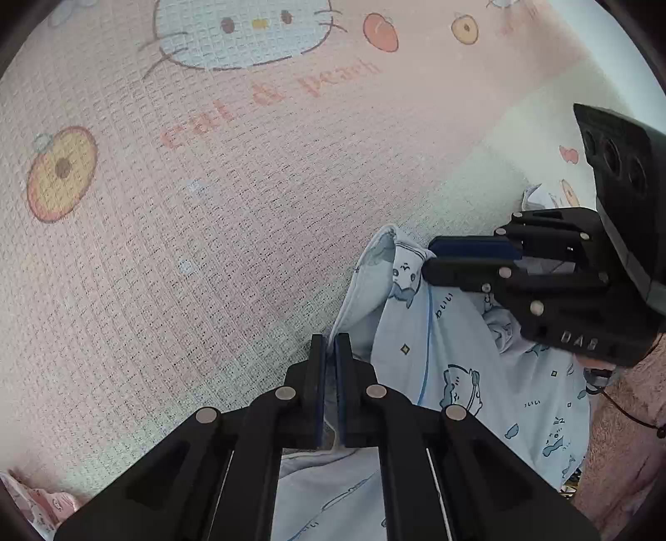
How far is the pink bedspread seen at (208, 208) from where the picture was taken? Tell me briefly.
It's 14.1cm away.
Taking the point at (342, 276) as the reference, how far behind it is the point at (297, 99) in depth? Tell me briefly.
2.5cm.
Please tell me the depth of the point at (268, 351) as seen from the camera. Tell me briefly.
The depth is 13.2cm.
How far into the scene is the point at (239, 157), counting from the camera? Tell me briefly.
Approximately 15.3cm.
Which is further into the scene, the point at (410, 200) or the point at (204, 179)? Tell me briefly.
That's the point at (410, 200).
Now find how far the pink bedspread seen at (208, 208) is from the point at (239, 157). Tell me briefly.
approx 4.4cm
